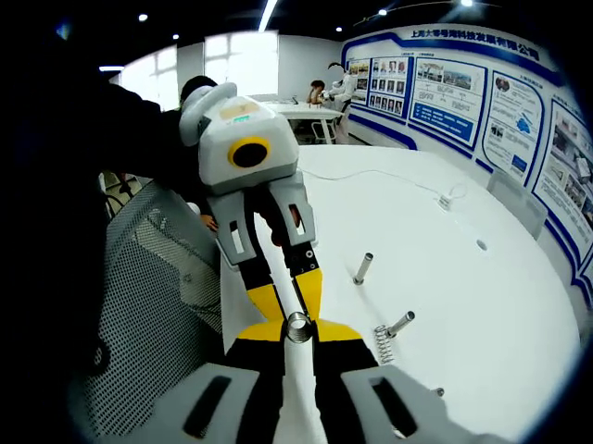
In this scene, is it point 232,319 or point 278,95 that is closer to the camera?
point 232,319

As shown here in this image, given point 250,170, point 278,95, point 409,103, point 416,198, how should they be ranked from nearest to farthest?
1. point 250,170
2. point 416,198
3. point 409,103
4. point 278,95

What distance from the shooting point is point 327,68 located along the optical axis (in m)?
3.27

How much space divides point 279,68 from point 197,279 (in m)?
4.53

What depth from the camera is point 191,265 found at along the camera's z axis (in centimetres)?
26.6

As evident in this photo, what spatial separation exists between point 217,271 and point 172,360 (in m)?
0.18

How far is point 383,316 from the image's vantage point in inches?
9.17

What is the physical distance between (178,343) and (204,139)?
0.732 feet

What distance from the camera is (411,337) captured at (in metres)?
0.20

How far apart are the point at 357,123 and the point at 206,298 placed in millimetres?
4181

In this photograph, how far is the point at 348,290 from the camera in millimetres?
267

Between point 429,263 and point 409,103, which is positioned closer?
point 429,263

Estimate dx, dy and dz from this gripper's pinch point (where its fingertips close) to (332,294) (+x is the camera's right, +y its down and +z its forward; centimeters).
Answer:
(4.1, 3.0, 13.7)

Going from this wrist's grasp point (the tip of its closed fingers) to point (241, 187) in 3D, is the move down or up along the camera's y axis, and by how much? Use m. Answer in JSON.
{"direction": "up", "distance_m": 0.096}

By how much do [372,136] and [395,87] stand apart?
3.588 ft

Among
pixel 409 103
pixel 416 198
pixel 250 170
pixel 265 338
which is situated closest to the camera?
pixel 265 338

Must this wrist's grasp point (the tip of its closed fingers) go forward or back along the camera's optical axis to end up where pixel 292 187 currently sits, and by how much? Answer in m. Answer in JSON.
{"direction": "forward", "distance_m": 0.034}

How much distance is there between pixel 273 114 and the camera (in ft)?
0.34

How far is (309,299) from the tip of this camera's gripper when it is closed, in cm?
1.7

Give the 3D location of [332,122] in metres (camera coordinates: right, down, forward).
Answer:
(0.405, -1.366, 2.209)

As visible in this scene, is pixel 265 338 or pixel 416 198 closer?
pixel 265 338

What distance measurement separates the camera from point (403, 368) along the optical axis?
17.3cm

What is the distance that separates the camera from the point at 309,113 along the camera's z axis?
1.84 metres

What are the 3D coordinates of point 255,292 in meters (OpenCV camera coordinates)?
(-0.033, 0.047, 0.136)

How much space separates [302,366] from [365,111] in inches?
157.11

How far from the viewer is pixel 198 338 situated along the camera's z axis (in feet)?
0.68

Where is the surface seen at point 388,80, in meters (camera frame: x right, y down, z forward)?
(1.428, -2.407, 2.241)
